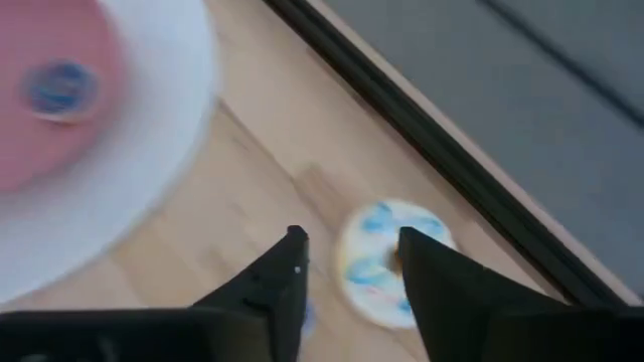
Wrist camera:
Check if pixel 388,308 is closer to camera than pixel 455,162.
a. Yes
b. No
a
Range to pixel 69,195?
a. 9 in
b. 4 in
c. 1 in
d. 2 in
a
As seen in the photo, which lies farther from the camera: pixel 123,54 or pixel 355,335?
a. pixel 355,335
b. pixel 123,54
b
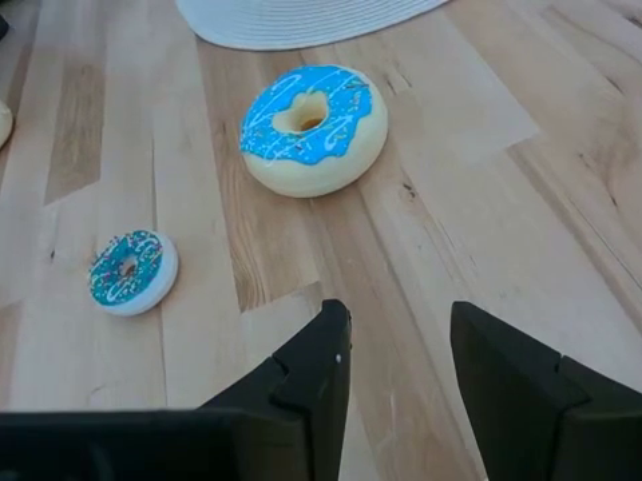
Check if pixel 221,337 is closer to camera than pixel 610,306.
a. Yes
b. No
b
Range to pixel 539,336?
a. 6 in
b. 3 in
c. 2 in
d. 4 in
a
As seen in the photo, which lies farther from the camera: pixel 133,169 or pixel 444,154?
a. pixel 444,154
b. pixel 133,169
b
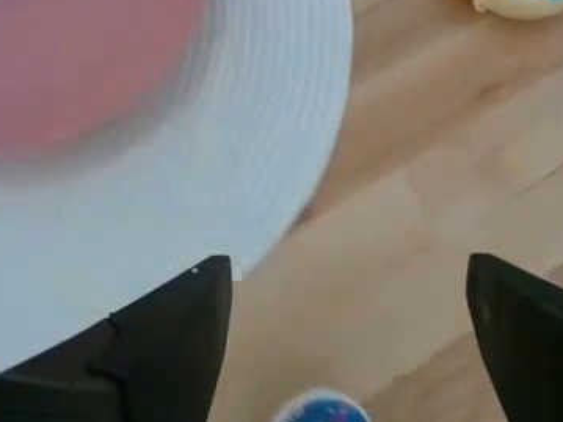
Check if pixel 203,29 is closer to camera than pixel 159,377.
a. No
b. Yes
a
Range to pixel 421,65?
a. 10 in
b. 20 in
a
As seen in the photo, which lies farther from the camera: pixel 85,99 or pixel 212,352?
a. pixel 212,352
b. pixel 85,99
b
